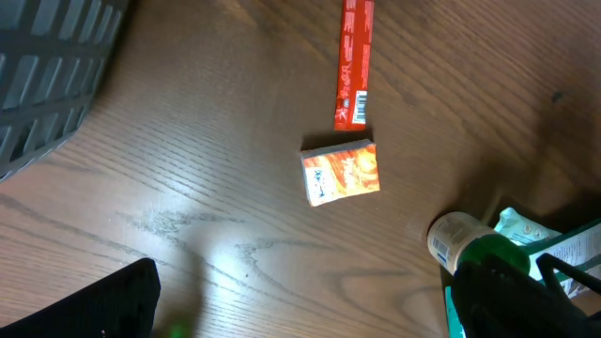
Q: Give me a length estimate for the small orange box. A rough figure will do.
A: Looks like 7cm.
